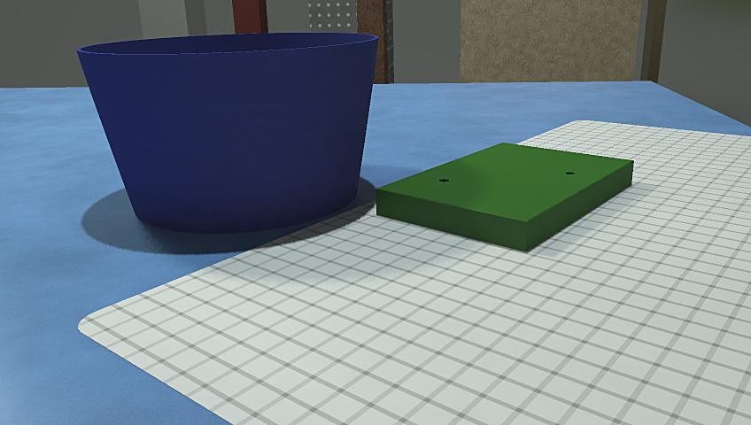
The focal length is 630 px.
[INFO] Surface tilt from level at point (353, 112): 80 deg
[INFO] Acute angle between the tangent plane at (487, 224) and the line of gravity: 0 deg
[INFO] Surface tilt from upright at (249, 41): 8 deg
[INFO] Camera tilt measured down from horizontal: 19 deg
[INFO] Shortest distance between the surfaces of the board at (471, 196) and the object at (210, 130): 2 centimeters
